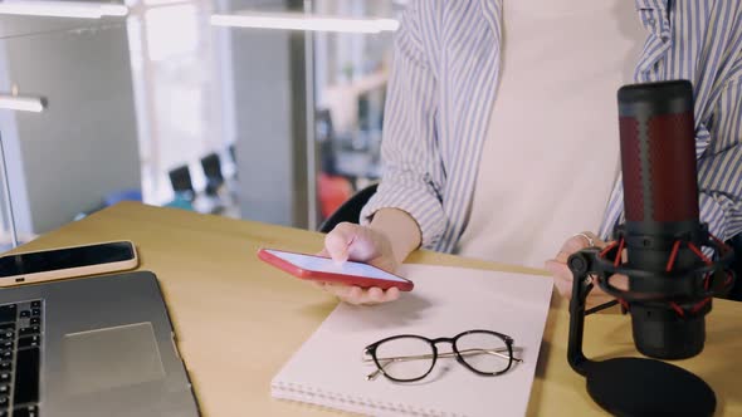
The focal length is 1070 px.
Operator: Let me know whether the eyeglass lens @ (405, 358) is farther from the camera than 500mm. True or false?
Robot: true
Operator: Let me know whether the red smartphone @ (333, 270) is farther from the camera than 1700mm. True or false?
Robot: false
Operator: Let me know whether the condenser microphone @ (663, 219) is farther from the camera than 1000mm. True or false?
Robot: false
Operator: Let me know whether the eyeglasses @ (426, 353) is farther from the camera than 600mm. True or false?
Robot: true
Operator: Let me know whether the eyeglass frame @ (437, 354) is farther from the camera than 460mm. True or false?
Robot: true
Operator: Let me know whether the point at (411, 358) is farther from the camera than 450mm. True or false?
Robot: true
